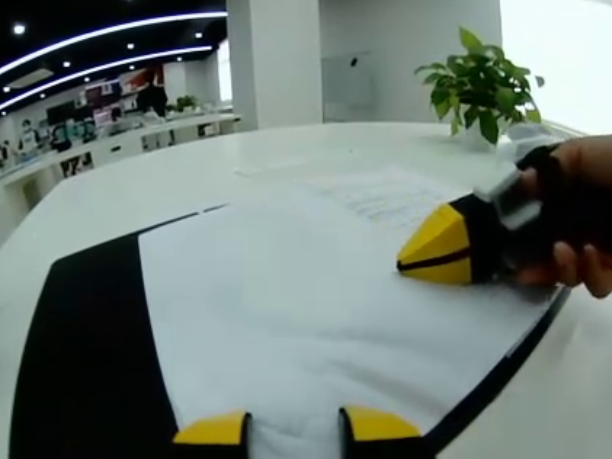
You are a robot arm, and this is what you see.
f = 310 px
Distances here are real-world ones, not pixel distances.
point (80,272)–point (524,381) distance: 35.5 cm.
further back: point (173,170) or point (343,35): Point (343,35).
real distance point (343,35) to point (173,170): 353.1 cm.
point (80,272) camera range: 23.2 cm.
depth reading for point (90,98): 359.5 cm.
